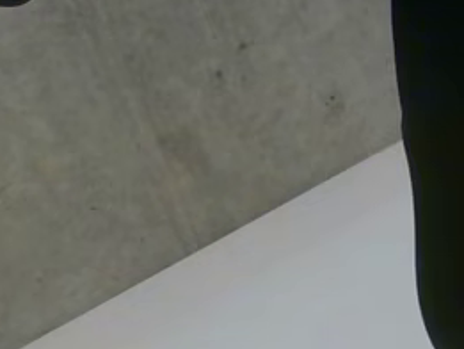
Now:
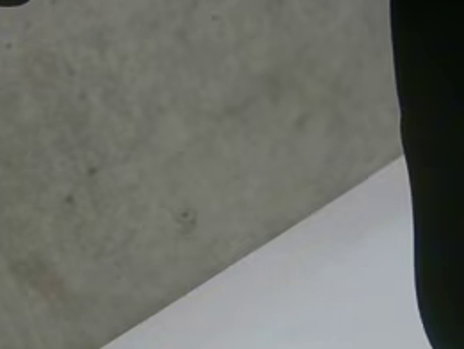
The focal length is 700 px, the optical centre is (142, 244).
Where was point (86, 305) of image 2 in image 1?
[229, 183]
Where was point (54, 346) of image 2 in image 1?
[196, 221]
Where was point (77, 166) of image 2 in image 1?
[228, 40]
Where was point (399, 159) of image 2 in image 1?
out of view
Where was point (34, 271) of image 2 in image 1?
[181, 145]
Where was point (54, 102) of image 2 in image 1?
out of view
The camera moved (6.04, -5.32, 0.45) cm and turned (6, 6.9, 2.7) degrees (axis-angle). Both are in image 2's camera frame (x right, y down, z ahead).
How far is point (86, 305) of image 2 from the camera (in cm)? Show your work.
Match in image 1: (229, 183)
Lens distortion: small
Without the rotation = (229, 183) rotated by (-6, -6.9, -2.7) degrees = (143, 255)
Disparity in x = 143 − 86 = 57 px
Pixels from centre = 143 − 142 = 1 px
Depth = (focal length × move right − pixels from centre × move ahead) / disparity = (700 × 6.04 − 1 × 0.45) / 57 = (4228 − 0.45) / 57 = 4227.55 / 57 = 74.2 cm
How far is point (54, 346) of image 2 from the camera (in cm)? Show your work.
Match in image 1: (196, 221)
Lens distortion: small
Without the rotation = (196, 221) rotated by (-6, -6.9, -2.7) degrees = (112, 294)
Disparity in x = 112 − 54 = 58 px
Pixels from centre = 112 − 142 = -30 px
Depth = (focal length × move right − pixels from centre × move ahead) / disparity = (700 × 6.04 − (-30) × 0.45) / 58 = (4228 − (-13.5)) / 58 = 4241.5 / 58 = 73.1 cm
